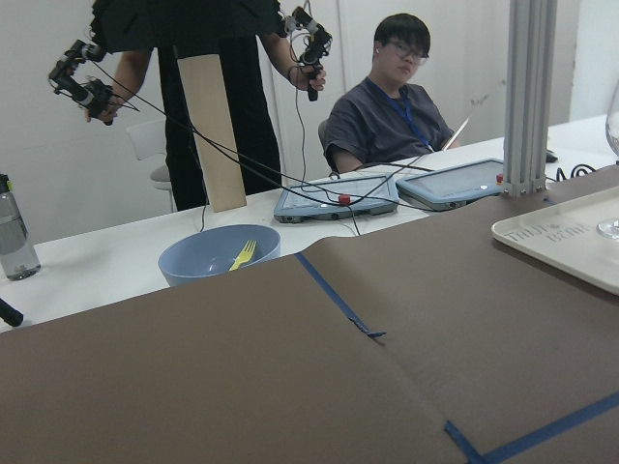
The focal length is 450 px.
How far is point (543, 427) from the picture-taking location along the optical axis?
1.061 feet

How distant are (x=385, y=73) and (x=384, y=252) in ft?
3.79

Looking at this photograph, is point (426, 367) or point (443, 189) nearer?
point (426, 367)

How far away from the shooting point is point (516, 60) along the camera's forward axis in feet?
2.13

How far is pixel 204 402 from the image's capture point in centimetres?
39.3

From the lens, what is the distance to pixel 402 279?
54.2 centimetres

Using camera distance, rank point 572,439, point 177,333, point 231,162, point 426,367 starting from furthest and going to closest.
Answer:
point 231,162, point 177,333, point 426,367, point 572,439

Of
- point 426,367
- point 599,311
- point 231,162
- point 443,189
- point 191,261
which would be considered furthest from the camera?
point 231,162

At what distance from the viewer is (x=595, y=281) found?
47.3cm

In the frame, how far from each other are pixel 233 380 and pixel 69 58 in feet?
3.19

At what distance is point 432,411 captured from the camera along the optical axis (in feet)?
1.15

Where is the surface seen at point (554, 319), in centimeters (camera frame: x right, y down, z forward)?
(23.6, 8.2, 43.4)

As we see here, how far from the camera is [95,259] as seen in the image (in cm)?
100.1

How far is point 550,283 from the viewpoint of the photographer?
491 millimetres

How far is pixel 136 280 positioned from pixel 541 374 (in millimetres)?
729

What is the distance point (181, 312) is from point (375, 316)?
23.2cm

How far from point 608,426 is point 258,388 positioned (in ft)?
0.89

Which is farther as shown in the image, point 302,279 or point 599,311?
point 302,279

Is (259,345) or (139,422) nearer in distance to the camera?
(139,422)

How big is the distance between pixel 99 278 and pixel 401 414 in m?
0.75

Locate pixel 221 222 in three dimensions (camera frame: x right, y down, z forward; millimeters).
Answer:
(-220, -29, 1111)

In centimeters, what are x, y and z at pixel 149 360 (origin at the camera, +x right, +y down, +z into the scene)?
(-16.4, 12.8, 46.0)

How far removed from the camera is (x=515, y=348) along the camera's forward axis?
40.4 cm
